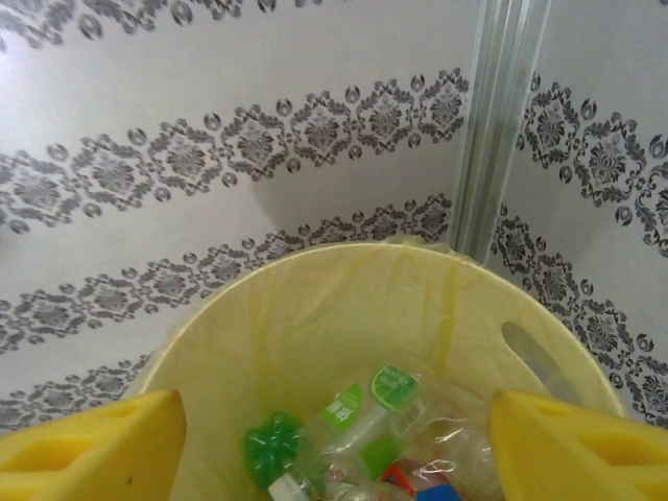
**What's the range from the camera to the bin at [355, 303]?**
~0.342 m

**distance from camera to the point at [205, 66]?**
~0.305 m

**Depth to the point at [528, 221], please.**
~0.398 m

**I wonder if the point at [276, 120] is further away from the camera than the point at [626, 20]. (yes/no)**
yes

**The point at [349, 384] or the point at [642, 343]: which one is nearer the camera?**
the point at [642, 343]

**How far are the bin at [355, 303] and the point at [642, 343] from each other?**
~0.220 m

